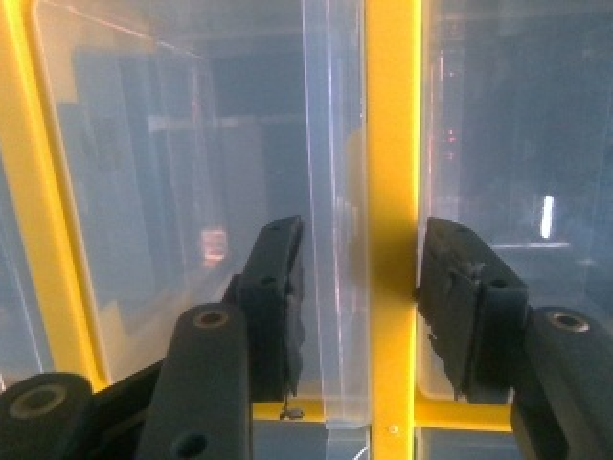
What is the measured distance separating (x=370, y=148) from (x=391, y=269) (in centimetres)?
2.8

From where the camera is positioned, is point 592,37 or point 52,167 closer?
point 52,167

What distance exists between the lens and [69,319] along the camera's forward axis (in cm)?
12.1

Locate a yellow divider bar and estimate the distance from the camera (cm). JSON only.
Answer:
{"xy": [393, 144], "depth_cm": 9.4}

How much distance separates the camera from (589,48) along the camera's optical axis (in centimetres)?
16.1

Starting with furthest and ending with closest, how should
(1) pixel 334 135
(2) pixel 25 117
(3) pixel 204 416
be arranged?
(2) pixel 25 117
(1) pixel 334 135
(3) pixel 204 416

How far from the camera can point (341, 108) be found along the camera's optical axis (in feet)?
0.258

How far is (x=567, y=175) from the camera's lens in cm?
17.4

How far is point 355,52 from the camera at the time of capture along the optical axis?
0.079 meters

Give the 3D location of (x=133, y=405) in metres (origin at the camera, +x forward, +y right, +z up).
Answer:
(0.065, -0.027, -0.027)

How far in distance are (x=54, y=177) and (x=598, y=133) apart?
0.656 feet

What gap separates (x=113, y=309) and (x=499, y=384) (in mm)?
109

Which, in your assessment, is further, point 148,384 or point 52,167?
point 52,167

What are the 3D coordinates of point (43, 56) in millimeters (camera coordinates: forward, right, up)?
(105, -65, 43)

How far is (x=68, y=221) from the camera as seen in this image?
0.116 meters

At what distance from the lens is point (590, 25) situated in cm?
15.9

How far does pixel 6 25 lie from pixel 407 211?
4.10 inches

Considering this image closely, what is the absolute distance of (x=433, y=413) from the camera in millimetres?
116

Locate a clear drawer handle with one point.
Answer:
(334, 238)
